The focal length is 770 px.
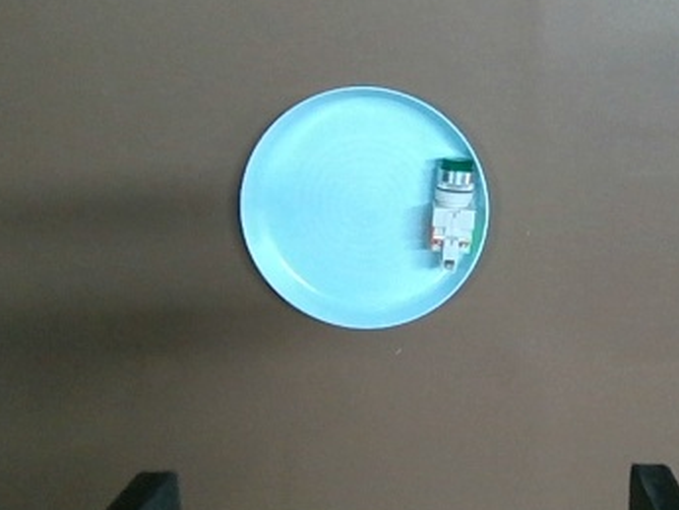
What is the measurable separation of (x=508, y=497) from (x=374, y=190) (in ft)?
0.928

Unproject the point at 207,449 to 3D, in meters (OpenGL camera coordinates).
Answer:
(-0.104, -0.157, -0.657)

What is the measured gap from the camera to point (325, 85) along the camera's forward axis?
566 mm

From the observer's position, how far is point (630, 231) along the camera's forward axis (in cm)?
56.7

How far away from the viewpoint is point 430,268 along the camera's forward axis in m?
0.591

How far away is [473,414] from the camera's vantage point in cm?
62.3

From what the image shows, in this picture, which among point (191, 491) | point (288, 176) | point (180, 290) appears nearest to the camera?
point (288, 176)

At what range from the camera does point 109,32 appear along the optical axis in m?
0.575

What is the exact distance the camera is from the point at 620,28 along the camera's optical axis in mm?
528

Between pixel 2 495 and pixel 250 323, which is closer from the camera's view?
pixel 250 323

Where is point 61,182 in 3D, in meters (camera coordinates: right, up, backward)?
(-0.206, 0.056, -0.610)

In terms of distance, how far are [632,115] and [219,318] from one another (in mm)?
356

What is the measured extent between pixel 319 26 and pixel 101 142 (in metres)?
0.186

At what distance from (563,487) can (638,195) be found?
253mm

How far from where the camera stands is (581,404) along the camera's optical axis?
0.610m

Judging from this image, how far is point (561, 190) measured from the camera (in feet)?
1.855

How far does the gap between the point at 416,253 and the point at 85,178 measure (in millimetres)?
256

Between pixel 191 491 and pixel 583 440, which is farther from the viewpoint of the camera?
pixel 191 491

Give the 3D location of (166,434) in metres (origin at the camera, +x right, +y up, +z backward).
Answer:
(-0.137, -0.143, -0.657)

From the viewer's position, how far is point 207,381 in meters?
0.640

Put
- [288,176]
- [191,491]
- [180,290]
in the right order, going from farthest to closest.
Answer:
[191,491] → [180,290] → [288,176]

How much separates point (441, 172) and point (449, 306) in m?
0.113
